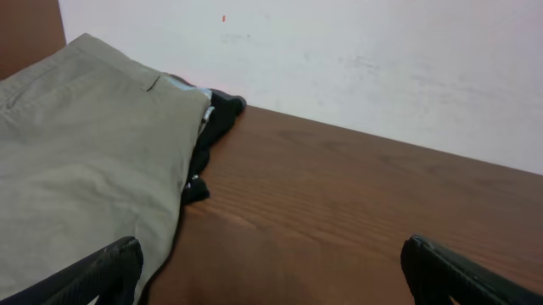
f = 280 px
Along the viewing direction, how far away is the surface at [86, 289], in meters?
0.067 meters
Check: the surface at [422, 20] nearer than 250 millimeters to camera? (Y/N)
N
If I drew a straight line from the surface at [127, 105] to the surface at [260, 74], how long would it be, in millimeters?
287 millimeters
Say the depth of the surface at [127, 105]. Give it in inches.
15.2 inches
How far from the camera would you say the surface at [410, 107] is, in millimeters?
577 millimeters
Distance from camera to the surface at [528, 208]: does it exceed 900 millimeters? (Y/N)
N
